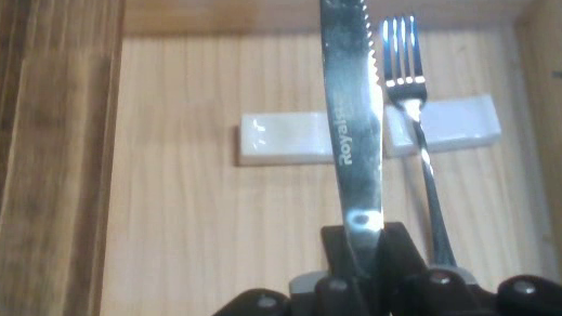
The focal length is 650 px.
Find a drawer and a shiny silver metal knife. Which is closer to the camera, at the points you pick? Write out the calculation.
Drawer: at (222, 40), depth: about 49.2 cm
Shiny silver metal knife: at (352, 90), depth: about 18.0 cm
Comparison: 18.0 < 49.2
Answer: shiny silver metal knife
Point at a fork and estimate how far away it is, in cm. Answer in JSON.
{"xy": [405, 83], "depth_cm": 44.3}
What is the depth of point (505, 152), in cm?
44.9
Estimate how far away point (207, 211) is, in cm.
43.9
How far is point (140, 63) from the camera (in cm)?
48.6
